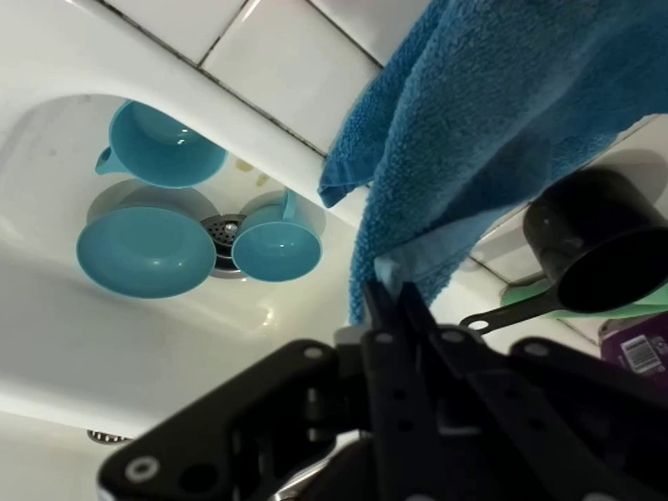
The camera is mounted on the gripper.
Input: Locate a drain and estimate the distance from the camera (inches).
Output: column 226, row 229, 21.8 inches
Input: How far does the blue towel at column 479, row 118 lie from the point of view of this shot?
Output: 7.1 inches
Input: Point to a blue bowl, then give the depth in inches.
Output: column 145, row 252, 21.8 inches
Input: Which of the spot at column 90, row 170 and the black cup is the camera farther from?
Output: the spot at column 90, row 170
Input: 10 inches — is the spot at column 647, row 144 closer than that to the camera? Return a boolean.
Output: false
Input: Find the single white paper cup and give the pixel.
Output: No single white paper cup in view, so I can't say.
